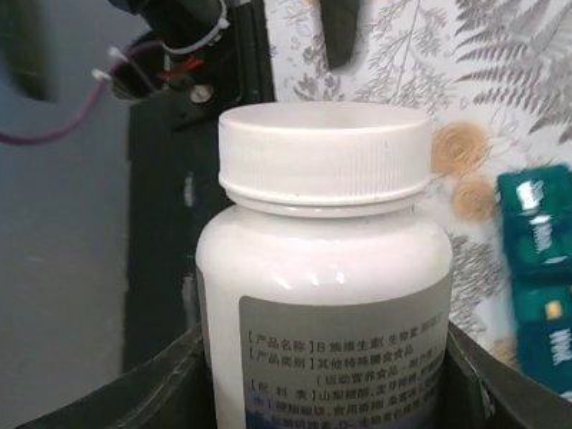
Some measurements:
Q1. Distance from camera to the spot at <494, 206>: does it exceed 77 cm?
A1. No.

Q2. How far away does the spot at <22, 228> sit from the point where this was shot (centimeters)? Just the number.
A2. 49.7

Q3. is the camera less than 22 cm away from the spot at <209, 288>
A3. Yes.

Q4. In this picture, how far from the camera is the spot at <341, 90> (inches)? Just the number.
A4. 16.3

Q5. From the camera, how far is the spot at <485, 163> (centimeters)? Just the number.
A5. 33.3

